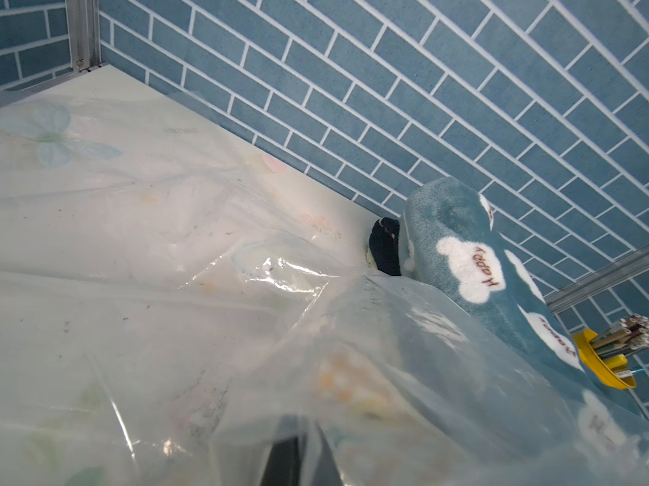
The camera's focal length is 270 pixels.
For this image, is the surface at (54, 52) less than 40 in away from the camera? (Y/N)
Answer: Y
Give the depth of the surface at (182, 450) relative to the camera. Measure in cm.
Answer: 19.0
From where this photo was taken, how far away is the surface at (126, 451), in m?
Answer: 0.173
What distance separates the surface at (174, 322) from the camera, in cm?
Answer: 24.3
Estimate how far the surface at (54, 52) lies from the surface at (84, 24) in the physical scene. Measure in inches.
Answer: 2.4
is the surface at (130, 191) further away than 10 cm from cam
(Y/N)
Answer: Y
